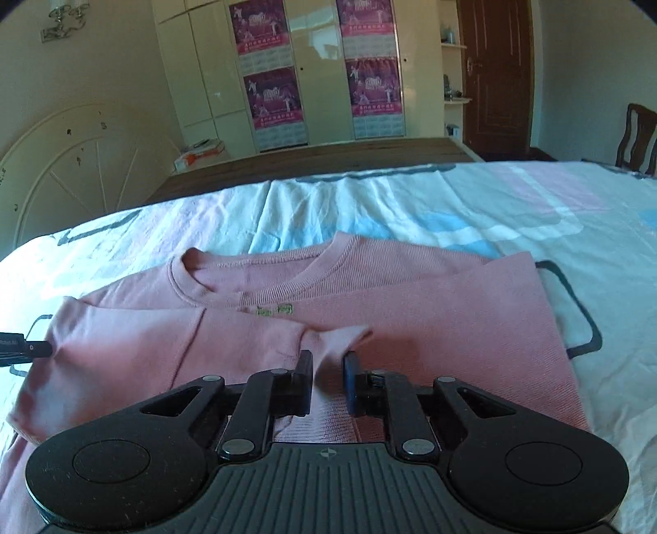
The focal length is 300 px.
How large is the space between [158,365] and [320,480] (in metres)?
0.210

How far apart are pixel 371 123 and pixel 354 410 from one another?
7.971 ft

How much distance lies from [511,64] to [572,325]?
129.58 inches

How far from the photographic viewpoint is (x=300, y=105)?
80.04 inches

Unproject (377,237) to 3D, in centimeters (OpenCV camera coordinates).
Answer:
(5.1, -4.7, 30.8)

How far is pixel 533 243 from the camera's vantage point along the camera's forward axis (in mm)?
265

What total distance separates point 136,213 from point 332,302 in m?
0.469

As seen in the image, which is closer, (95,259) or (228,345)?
(228,345)

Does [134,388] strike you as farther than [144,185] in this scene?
No

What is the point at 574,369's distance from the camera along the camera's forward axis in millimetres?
161

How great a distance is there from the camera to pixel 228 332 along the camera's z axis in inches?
9.00

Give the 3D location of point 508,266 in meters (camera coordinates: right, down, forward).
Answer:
(0.155, -0.015, 0.230)

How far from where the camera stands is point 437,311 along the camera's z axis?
221 millimetres

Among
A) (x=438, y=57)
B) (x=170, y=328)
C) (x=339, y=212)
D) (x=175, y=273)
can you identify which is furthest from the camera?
(x=438, y=57)

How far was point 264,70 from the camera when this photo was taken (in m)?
1.844

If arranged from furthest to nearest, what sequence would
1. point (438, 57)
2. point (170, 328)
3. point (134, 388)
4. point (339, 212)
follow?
point (438, 57) > point (339, 212) > point (170, 328) > point (134, 388)

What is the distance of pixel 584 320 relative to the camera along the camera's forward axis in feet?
0.613

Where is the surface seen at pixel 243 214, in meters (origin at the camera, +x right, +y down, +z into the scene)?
(-0.113, -0.093, 0.394)

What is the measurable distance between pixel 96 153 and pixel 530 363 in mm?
1816

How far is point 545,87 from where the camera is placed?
2054 mm

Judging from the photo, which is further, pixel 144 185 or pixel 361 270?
pixel 144 185

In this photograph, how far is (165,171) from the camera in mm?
1850

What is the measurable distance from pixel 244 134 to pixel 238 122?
0.119 meters
